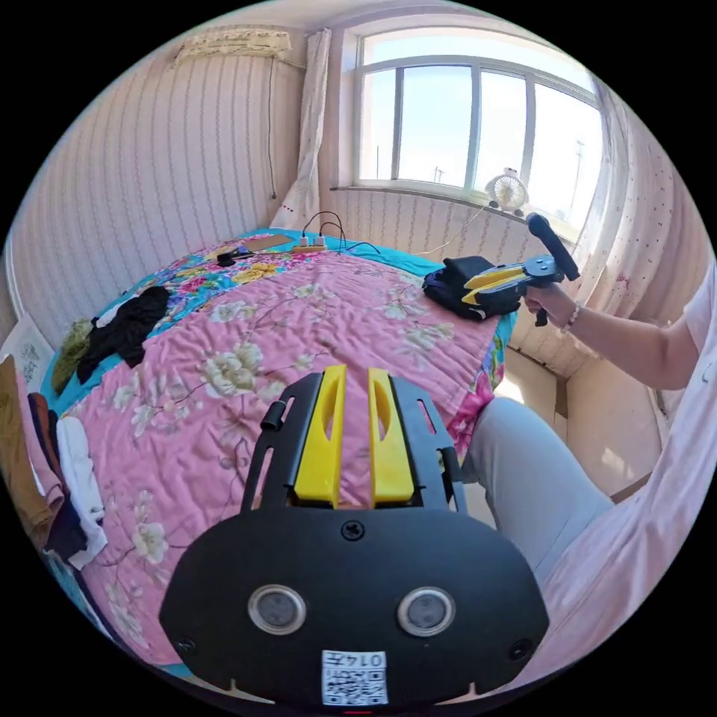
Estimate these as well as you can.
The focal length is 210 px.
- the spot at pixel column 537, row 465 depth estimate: 251 millimeters
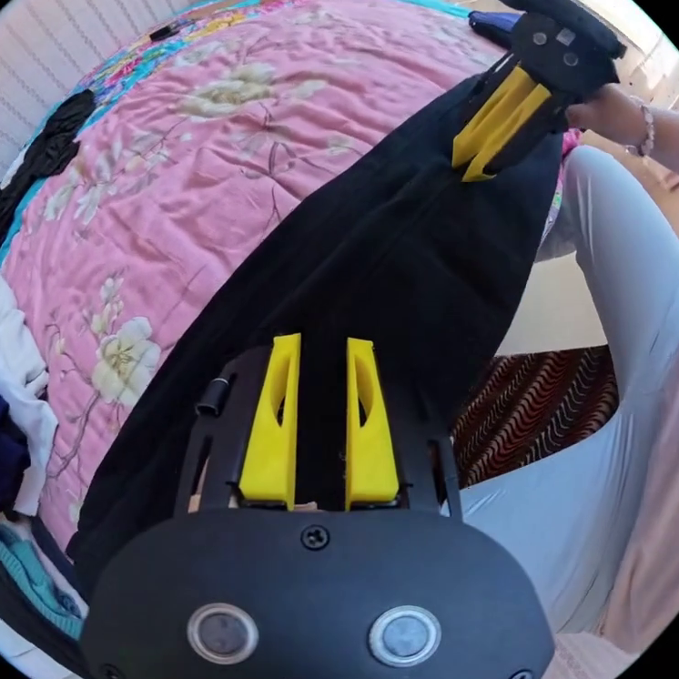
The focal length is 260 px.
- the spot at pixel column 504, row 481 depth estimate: 222 millimeters
